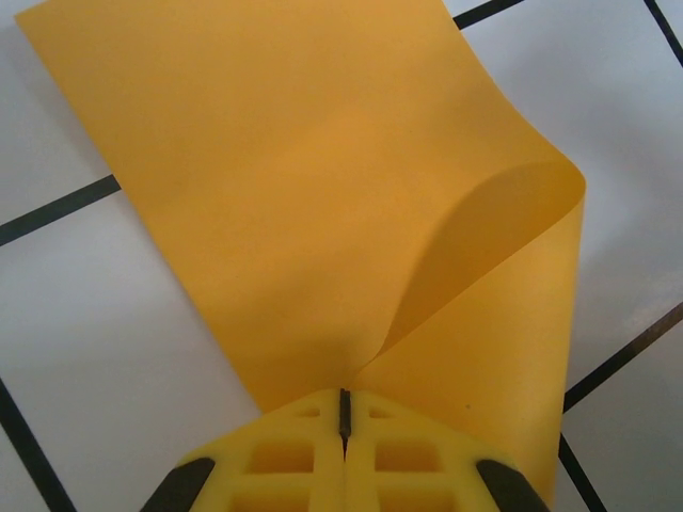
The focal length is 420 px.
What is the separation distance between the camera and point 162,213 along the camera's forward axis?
0.303 ft

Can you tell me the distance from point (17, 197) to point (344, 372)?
0.080 m

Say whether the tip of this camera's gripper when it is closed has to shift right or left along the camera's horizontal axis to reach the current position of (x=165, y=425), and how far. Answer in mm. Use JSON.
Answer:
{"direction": "left", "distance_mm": 38}

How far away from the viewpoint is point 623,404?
0.110 meters

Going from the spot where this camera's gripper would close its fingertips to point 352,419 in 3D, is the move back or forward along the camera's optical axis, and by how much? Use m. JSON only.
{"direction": "back", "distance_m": 0.017}

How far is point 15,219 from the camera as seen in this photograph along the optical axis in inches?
3.46

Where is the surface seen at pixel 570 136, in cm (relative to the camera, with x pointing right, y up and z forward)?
(6.4, 3.4, 11.7)

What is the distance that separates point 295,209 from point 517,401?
70 mm

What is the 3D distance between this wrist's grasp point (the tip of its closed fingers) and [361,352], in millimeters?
14

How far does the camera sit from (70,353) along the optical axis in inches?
3.43

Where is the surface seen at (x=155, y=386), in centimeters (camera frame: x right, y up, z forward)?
(-3.9, -2.7, 8.9)

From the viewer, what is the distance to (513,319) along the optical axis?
103 millimetres

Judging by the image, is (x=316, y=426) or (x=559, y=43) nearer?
(x=316, y=426)

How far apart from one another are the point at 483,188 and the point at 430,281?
28 millimetres

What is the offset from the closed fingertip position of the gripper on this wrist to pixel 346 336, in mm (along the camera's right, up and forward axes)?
(0, 16, 3)

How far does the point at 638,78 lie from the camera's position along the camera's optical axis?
12.4 cm

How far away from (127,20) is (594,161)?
125 mm

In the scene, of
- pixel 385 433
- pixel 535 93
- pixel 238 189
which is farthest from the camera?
pixel 535 93

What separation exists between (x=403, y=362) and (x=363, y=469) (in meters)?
0.038

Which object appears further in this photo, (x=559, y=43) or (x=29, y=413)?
(x=559, y=43)

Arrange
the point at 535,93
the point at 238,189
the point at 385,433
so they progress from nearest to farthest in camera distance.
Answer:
1. the point at 385,433
2. the point at 238,189
3. the point at 535,93

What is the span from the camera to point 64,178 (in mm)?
91

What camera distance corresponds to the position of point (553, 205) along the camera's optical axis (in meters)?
0.109

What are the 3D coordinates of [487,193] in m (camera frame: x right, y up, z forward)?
(0.037, 0.016, 0.106)

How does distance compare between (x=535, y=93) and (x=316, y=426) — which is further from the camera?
(x=535, y=93)

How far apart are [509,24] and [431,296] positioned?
0.081m

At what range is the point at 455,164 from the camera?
106 mm
